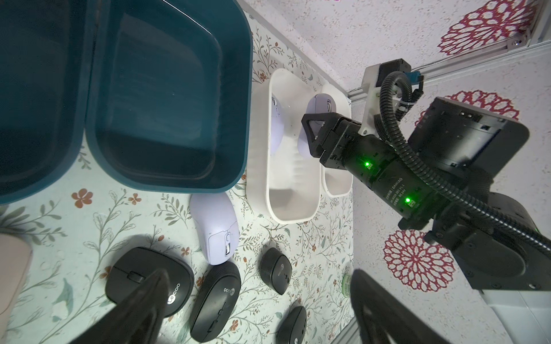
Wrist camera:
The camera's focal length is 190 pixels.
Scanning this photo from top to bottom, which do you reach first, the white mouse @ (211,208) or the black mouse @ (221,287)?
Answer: the white mouse
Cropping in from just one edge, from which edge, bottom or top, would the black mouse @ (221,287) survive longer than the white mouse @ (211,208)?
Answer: top
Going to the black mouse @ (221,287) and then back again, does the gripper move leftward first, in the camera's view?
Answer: yes
